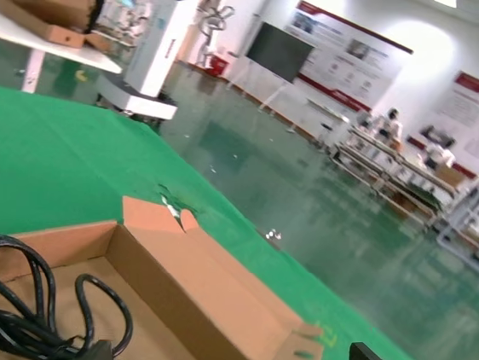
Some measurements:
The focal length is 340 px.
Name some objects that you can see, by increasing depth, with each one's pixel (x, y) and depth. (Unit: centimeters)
- white robot base: [121, 96], 283.3 cm
- metal workbench: [389, 182], 554.4 cm
- wall poster board: [353, 64], 583.1 cm
- black display screen: [273, 49], 609.2 cm
- red bucket: [218, 66], 643.6 cm

